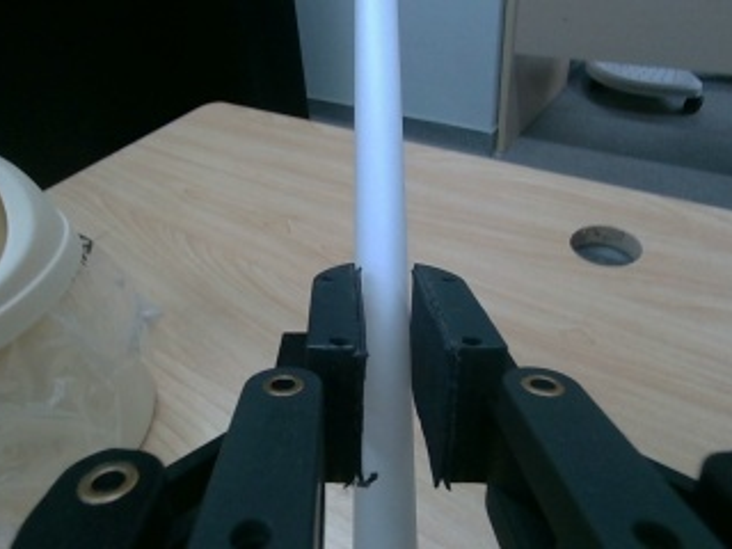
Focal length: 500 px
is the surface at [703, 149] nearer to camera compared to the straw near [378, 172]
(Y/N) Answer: N
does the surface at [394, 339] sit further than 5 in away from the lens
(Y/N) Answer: N
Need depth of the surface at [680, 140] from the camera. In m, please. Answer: It's roughly 1.591 m from the lens.
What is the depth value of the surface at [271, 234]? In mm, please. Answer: Estimated at 439 mm.
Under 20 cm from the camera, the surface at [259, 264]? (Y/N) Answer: N
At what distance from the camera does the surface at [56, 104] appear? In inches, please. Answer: 50.6 in or so.
